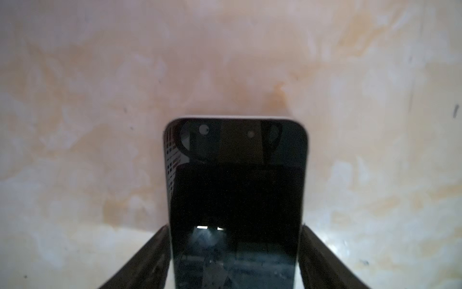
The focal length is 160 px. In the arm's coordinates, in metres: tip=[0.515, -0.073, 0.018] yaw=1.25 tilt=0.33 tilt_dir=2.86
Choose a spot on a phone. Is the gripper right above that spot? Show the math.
Phone: pixel (207, 145)
Spot straight below the gripper: (232, 236)
Error right in the picture: about -0.011 m
Error up in the picture: about 0.052 m
Picture right, in the arm's axes = (cos(yaw), sin(yaw)) = (cos(1.25), sin(1.25)) = (0.315, 0.949)
Picture up, in the arm's axes = (-sin(yaw), cos(yaw)) = (-0.949, 0.315)
Move = error right * picture right + error up * picture up = -0.011 * (0.315, 0.949) + 0.052 * (-0.949, 0.315) = (-0.053, 0.006) m
New position = tip + move = (0.515, -0.073) + (-0.053, 0.006) = (0.462, -0.067) m
Distance to move = sqrt((-0.053)^2 + 0.006^2) = 0.053 m
Lined up (within 0.02 m)? 0.053 >= 0.02, so no
